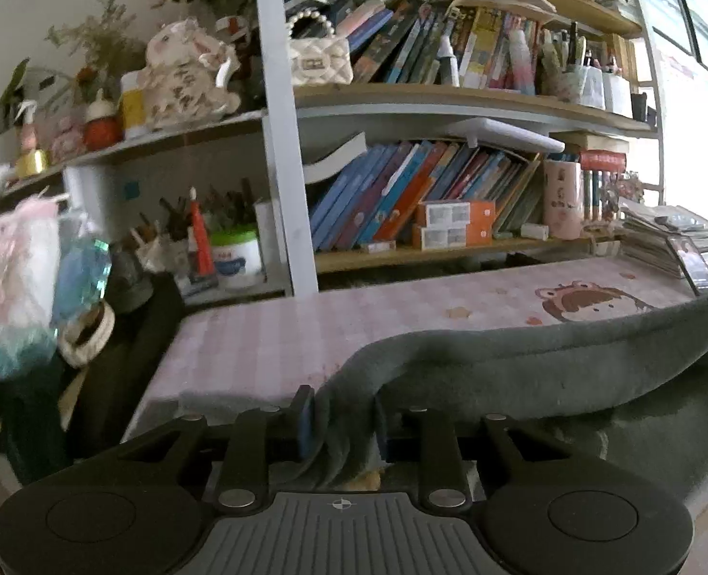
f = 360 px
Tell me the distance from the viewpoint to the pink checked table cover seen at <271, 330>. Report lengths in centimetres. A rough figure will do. around 46 cm
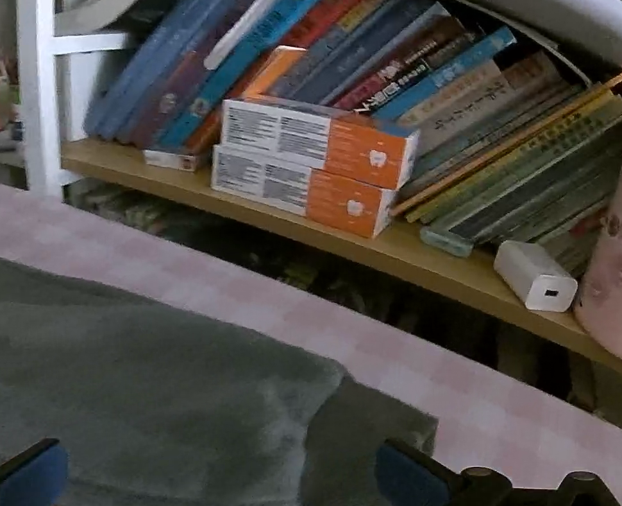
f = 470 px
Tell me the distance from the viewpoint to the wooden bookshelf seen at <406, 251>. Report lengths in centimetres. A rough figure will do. around 35 cm
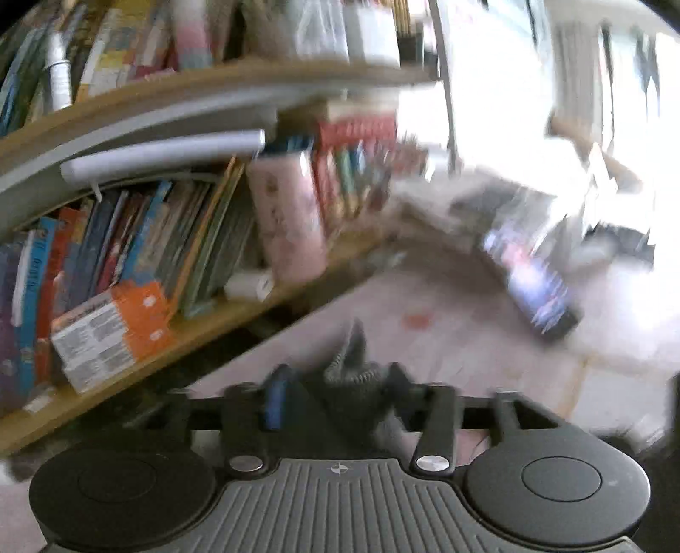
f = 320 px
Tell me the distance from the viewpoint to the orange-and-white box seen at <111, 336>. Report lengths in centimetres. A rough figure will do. around 34 cm
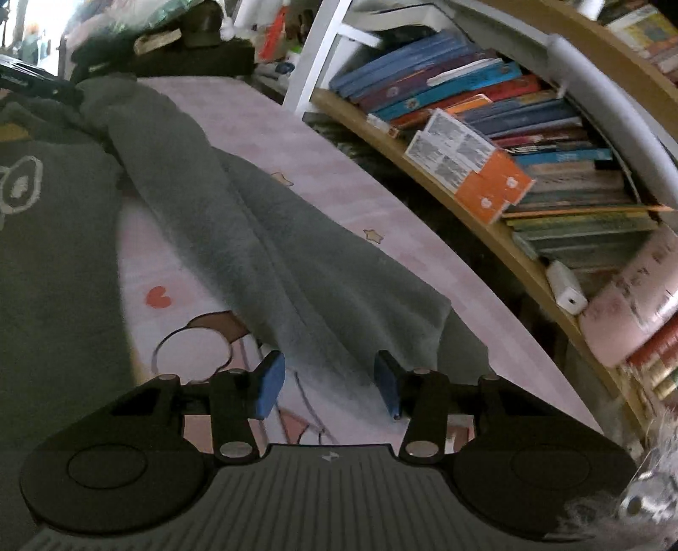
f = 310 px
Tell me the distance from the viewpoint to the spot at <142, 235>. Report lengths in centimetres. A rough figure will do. around 20 cm
